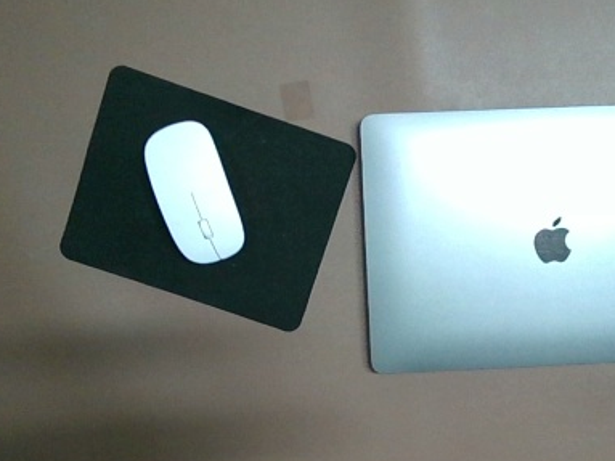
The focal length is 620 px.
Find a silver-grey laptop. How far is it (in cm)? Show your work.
Position in the image: (540, 235)
Endpoints: (546, 108), (556, 363)
Span in pixels = sqrt((556 - 546)^2 + (363 - 108)^2) = 255 px
Real span: about 20.9 cm
Depth = focal length * real span / span in pixels = 620 * 20.9 / 255 = 50.8 cm
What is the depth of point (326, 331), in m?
0.524
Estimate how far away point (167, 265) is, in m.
0.513
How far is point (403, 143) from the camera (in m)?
0.497
